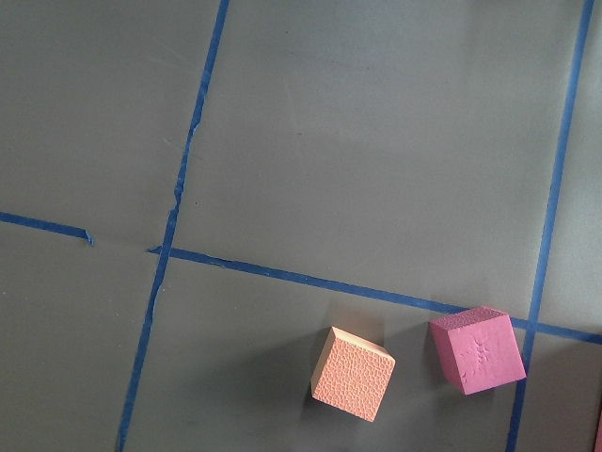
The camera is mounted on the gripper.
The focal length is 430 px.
The spot at pixel (252, 239) appears at a camera distance of 46.9 cm.
From the spot at pixel (542, 46) to the spot at pixel (477, 47) it is 7.3 cm.
The range from the camera to the spot at pixel (440, 229) is 46.9 cm.
The distance of the spot at pixel (440, 229) from the spot at pixel (237, 394) is about 27.8 cm.
In this image, the depth of the spot at pixel (499, 152) is roughly 47.5 cm.
